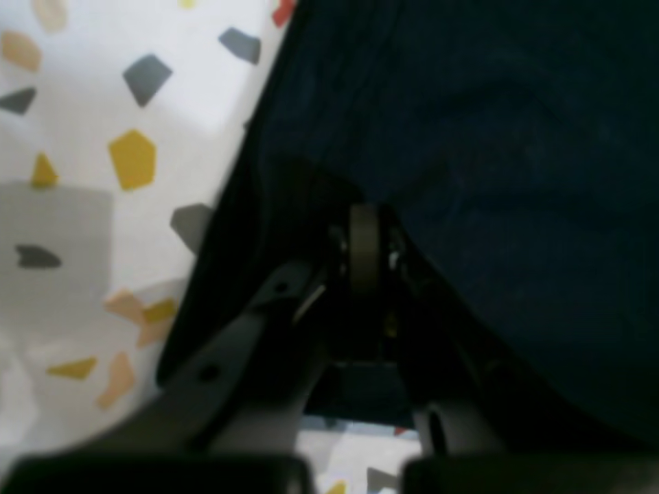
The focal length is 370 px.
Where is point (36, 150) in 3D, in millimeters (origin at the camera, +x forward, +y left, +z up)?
(96, 70, 23)

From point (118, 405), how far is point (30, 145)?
0.071m

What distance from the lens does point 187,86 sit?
0.321 feet

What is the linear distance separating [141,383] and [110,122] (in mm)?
71

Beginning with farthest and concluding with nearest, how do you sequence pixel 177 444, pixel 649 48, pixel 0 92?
1. pixel 649 48
2. pixel 0 92
3. pixel 177 444

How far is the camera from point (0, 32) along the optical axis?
3.50 inches

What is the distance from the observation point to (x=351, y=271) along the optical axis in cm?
9.8

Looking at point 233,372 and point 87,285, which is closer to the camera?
point 233,372

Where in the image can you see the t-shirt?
(565, 171)

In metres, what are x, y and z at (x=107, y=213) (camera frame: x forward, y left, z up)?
(0.102, 0.057, 0.009)

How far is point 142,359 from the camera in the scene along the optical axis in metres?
0.110

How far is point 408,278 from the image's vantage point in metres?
0.088

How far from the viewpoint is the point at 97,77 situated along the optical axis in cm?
9.4

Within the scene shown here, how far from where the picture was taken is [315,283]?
9.0 cm

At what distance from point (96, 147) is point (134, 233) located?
23 mm

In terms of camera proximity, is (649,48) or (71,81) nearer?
(71,81)

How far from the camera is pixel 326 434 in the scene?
121 mm

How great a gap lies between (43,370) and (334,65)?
114 millimetres
